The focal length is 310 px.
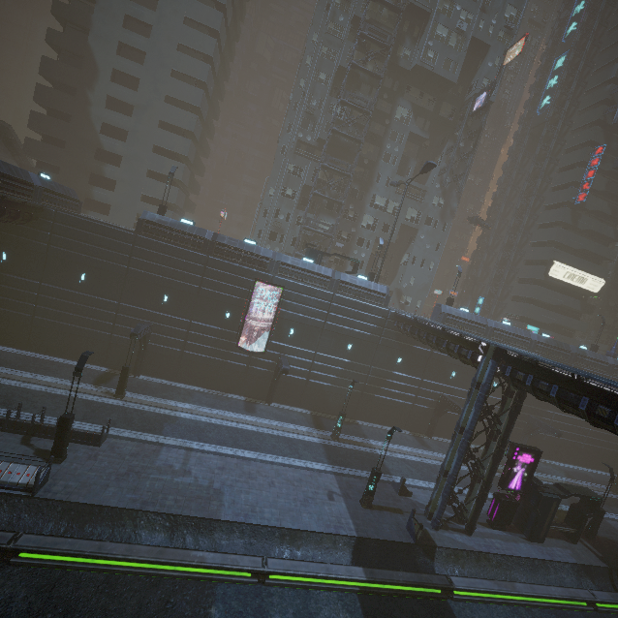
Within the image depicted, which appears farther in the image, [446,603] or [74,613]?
[446,603]

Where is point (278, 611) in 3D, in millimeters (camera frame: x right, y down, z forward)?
(-1283, 12709, 13002)

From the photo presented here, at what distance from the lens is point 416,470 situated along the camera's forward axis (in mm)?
25730

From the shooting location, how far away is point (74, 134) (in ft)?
118

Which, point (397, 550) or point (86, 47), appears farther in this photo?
point (86, 47)

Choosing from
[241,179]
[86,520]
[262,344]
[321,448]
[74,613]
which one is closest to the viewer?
[74,613]

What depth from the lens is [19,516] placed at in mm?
13197

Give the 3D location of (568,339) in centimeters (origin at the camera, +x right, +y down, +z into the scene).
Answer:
(4147, 491, 4963)

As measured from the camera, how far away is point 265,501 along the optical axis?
684 inches

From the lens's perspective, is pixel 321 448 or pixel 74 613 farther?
pixel 321 448

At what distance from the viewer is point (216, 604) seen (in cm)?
1256

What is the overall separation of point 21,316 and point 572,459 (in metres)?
60.4

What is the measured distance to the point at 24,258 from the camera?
982 inches

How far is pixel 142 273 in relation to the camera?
2645 cm

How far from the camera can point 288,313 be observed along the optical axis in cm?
2917

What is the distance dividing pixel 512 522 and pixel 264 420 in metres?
19.8

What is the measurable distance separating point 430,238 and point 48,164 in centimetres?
4984

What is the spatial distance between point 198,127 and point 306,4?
55812mm

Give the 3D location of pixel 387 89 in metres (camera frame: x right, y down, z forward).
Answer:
(10.57, -29.38, 41.55)

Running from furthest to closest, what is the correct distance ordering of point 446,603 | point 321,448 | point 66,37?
point 66,37, point 321,448, point 446,603

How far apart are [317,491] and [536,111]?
68.5 m

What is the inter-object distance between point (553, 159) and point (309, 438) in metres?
56.7

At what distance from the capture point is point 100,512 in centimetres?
1407
